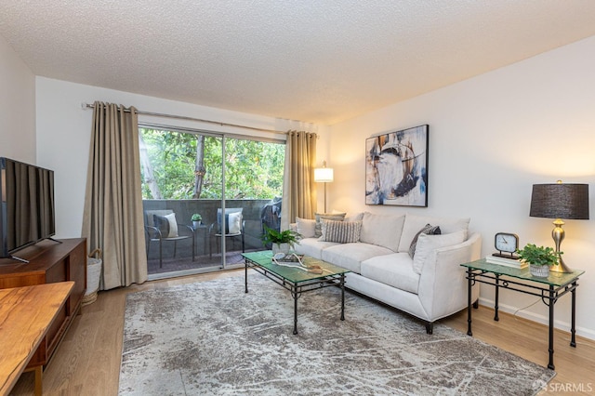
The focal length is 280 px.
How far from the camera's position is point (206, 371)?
1824 millimetres

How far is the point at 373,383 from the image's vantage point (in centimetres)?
170

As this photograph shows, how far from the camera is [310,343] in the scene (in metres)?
2.15

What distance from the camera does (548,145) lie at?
8.14 ft

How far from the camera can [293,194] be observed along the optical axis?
4.67 meters

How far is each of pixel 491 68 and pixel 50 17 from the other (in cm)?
374

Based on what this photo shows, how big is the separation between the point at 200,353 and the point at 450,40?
3.08 m

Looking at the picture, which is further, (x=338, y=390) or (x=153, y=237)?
(x=153, y=237)

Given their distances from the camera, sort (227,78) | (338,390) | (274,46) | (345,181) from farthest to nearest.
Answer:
(345,181)
(227,78)
(274,46)
(338,390)

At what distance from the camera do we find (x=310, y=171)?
4883mm

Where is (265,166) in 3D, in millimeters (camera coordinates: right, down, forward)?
(-524, -509, 4633)

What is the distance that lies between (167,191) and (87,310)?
164 centimetres

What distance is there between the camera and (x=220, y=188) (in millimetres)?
4215

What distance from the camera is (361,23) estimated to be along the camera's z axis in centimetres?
208

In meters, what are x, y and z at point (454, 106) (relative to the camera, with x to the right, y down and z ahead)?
(1.76, -1.03, 3.18)

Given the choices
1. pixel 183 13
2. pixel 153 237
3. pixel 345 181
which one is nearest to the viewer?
pixel 183 13

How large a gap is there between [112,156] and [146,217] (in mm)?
858

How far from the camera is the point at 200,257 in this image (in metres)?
4.16

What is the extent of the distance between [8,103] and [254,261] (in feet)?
8.45

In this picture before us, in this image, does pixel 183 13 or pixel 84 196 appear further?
pixel 84 196

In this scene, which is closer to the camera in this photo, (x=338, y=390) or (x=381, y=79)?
(x=338, y=390)

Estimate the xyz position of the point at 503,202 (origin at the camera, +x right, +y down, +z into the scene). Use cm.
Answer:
(201, 4, 276)

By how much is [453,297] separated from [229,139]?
3.49 metres
